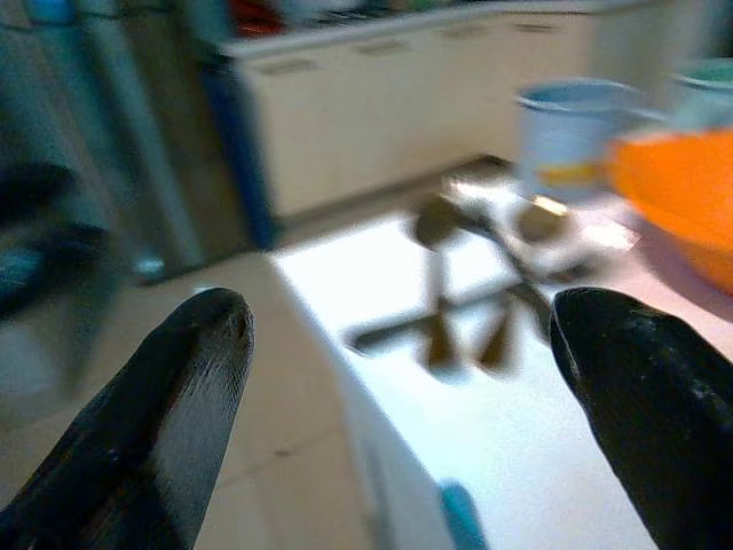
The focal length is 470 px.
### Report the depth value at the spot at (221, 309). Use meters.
0.087 meters

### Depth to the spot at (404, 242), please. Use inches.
13.5 inches

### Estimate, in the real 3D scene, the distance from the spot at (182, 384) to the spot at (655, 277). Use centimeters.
28.7 centimeters

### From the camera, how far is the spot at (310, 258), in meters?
0.346 meters

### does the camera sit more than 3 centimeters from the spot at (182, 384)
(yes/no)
yes

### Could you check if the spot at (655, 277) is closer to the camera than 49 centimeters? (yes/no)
yes

